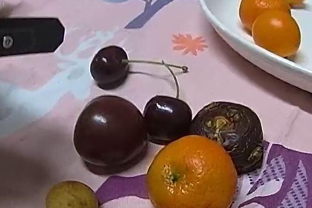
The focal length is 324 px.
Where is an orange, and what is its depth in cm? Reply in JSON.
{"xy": [192, 179], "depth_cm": 13.8}
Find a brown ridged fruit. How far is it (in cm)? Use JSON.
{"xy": [230, 132], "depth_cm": 16.9}
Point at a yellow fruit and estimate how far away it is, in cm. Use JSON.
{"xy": [72, 202], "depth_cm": 14.3}
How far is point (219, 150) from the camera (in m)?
0.145
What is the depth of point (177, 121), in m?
0.181
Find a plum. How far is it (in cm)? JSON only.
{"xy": [111, 132], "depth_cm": 16.1}
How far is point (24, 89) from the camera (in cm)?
23.1
